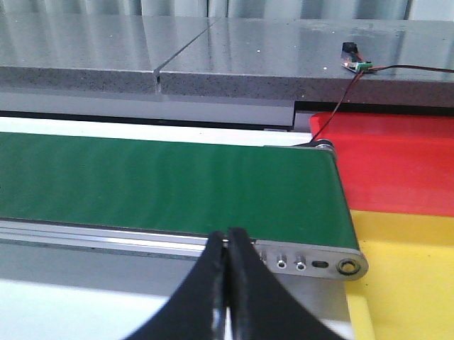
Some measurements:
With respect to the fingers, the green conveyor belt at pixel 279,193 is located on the right.
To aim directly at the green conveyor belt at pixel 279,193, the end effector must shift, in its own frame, down.
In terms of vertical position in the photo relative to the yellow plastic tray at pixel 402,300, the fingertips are further up.
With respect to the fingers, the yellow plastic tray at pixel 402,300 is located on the right.
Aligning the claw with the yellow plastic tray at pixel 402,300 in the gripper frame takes 14.3 cm to the right and 13.9 cm down.
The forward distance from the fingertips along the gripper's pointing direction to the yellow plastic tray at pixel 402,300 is 13.6 cm.
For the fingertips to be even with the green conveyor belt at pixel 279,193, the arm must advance 18.4 cm.
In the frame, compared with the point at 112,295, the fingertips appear higher.
